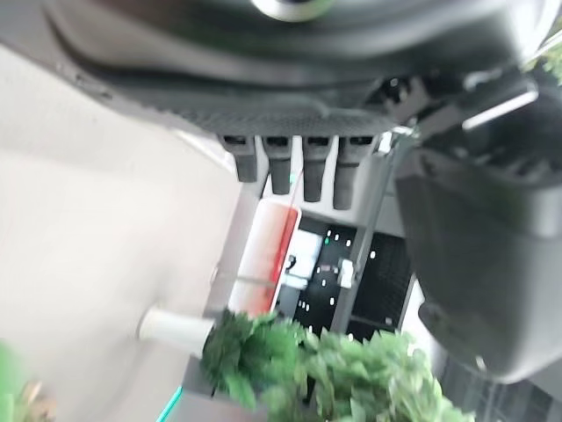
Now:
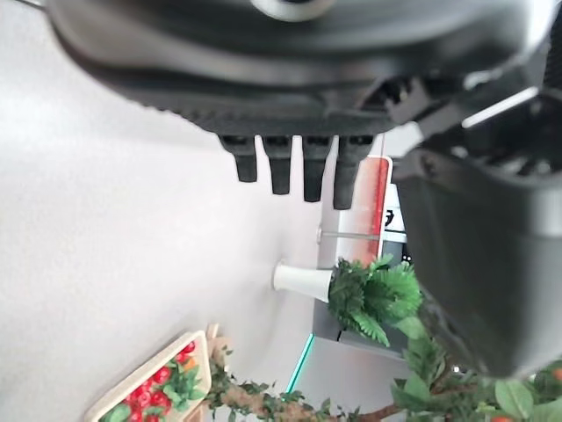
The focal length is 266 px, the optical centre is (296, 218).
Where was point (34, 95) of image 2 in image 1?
out of view
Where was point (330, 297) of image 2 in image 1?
[205, 352]
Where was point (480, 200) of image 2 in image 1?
on the gripper
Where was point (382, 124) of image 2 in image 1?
on the gripper
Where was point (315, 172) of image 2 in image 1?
on the gripper
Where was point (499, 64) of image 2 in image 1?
on the gripper
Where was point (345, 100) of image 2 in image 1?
on the gripper
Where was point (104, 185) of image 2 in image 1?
out of view
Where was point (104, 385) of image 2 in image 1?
out of view
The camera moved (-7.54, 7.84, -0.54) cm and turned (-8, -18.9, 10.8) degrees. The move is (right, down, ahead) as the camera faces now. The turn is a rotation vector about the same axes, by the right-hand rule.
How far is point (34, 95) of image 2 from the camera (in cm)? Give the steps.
In image 1: out of view, so can't triangulate
Depth by eye ≈ 56.3 cm
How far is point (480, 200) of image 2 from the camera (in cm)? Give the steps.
In image 1: it moves with the camera, so can't triangulate
Depth by eye ≈ 6.3 cm
